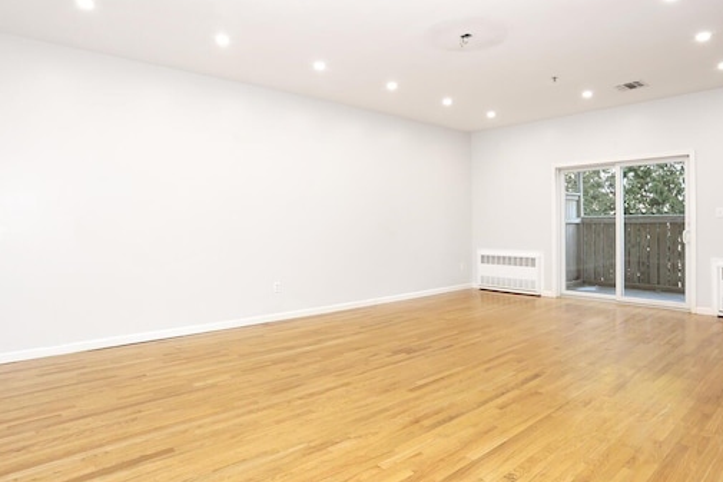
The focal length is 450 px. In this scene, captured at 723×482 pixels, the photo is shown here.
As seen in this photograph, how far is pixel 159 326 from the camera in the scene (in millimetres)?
4538

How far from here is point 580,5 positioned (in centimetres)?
315

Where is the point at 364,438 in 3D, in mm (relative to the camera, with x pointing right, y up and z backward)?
(18, -1019, -2364)

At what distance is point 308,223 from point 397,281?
1768mm

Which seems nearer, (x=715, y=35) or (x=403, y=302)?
(x=715, y=35)

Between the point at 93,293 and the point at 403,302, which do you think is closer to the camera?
the point at 93,293

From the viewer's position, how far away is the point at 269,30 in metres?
3.67

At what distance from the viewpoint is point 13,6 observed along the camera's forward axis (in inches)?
130

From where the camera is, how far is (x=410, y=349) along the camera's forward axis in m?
4.04

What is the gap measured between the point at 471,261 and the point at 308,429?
19.0 ft

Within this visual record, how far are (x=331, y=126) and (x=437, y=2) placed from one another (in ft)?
9.38

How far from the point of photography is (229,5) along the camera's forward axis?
325 cm

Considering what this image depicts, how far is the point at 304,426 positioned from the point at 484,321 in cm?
314

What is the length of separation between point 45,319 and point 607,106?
687 cm

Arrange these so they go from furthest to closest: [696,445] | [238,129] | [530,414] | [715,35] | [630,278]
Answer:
[630,278] → [238,129] → [715,35] → [530,414] → [696,445]

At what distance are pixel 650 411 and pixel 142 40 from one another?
4.68 meters

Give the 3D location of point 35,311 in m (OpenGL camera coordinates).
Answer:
(-2.74, -0.58, -3.91)

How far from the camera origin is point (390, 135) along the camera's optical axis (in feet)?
21.5

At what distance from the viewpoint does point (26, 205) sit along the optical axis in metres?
3.87

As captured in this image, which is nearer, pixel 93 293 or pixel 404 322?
pixel 93 293

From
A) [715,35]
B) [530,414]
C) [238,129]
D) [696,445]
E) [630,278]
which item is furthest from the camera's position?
[630,278]

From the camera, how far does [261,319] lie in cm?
520

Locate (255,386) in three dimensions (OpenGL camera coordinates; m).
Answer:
(-0.73, -1.00, -3.17)
